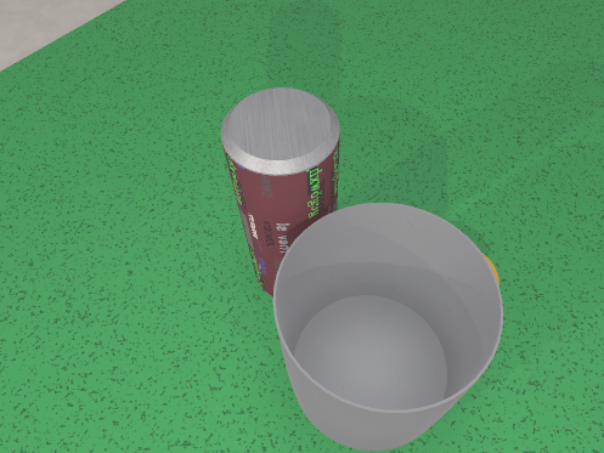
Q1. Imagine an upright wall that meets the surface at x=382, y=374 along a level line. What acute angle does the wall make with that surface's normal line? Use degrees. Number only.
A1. 0

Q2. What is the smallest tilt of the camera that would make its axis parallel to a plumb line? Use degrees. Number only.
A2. 34

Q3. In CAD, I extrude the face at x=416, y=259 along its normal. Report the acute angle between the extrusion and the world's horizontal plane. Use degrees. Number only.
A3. 1

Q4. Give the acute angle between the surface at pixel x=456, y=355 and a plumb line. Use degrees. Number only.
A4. 2

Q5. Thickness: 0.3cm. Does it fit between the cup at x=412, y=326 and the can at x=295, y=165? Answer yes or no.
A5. yes

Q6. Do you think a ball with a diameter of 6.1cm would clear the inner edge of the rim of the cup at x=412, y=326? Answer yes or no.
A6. yes

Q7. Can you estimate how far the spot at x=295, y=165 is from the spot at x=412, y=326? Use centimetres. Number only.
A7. 14.7

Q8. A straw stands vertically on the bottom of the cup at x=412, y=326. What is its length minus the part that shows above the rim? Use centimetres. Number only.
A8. 9.7

